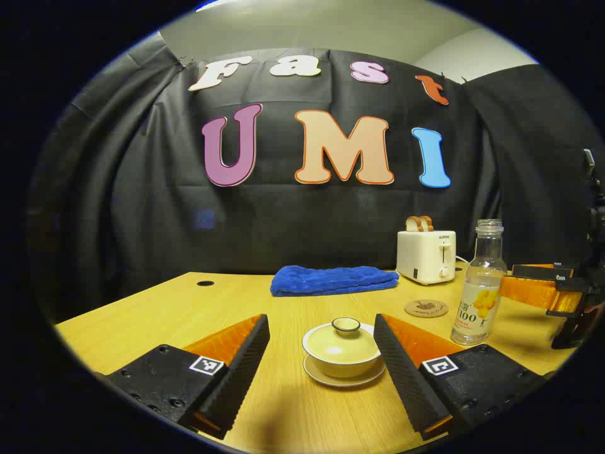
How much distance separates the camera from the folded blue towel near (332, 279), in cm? Around 51.9 centimeters.
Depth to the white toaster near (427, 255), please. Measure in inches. Around 17.2 inches.
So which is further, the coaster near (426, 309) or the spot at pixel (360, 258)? The spot at pixel (360, 258).
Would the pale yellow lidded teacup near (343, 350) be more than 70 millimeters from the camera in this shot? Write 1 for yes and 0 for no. 1
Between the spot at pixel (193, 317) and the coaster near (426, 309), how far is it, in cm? Around 43.7 centimeters.
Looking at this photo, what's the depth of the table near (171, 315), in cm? Around 28.9 centimeters.
